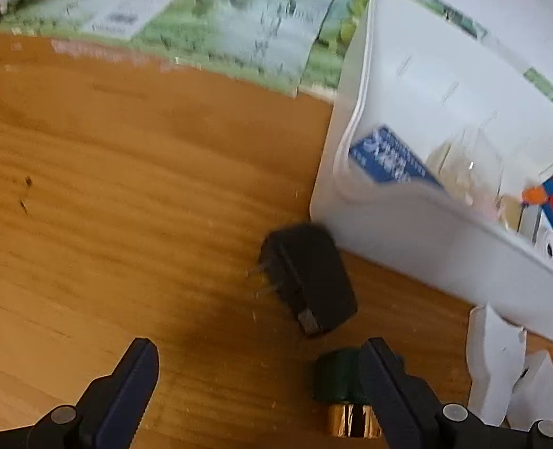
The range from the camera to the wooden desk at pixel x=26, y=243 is 0.16 m.
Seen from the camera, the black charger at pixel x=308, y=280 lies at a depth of 0.17 m.
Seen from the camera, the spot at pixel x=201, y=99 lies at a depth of 0.24 m.
